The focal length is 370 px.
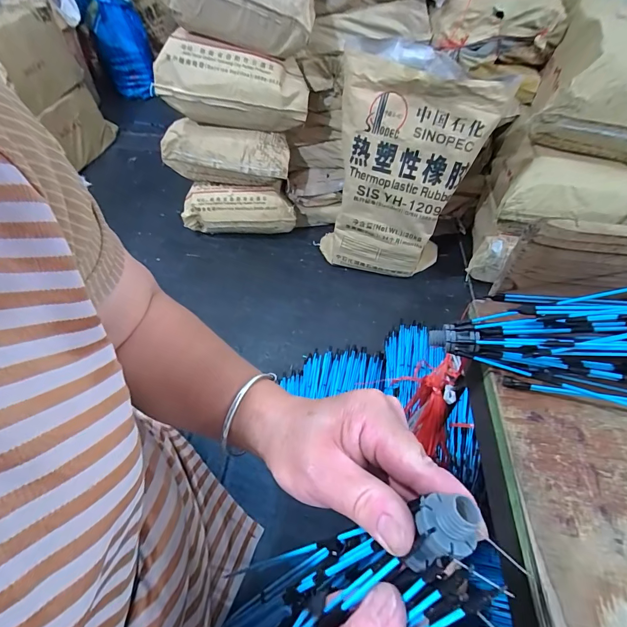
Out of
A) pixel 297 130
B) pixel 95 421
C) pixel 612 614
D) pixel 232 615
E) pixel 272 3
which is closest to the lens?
pixel 95 421

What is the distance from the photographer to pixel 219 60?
1.338 metres

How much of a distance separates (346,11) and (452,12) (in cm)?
37.4

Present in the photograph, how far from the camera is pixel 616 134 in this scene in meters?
1.092

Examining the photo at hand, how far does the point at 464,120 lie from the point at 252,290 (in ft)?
3.394

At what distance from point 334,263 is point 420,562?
152.5 cm

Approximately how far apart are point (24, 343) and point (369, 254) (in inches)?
56.49

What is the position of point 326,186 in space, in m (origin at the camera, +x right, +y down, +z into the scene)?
(0.062, -0.602, 1.760)

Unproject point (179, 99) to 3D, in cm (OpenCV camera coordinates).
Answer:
(-50.6, -80.6, 139.9)

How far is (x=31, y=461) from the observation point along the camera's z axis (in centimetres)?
13.1

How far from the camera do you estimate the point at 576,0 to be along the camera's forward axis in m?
1.225

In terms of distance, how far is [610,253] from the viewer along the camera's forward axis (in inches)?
11.88

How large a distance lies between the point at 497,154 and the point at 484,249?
16.63 inches

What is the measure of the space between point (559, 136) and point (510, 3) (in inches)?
17.99

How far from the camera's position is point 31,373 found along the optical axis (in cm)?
14.5

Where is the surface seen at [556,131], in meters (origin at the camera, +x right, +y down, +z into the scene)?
(0.749, -0.562, 1.144)

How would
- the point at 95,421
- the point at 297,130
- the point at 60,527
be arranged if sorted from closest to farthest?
the point at 60,527 → the point at 95,421 → the point at 297,130

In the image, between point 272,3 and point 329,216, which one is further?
point 329,216

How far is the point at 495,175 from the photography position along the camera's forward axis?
1674 mm

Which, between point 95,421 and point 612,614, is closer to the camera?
point 95,421

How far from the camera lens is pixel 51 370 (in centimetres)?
15.4

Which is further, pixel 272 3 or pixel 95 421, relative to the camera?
pixel 272 3

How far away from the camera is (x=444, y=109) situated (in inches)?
43.00
